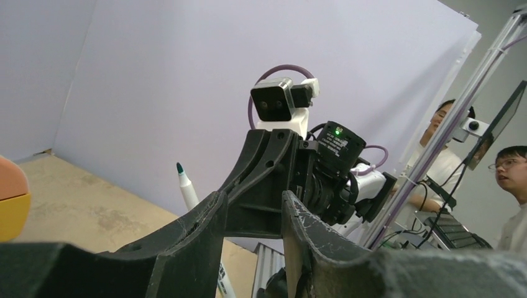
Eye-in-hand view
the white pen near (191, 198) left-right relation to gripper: left
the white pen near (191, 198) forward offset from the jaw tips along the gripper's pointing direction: 1.2 cm
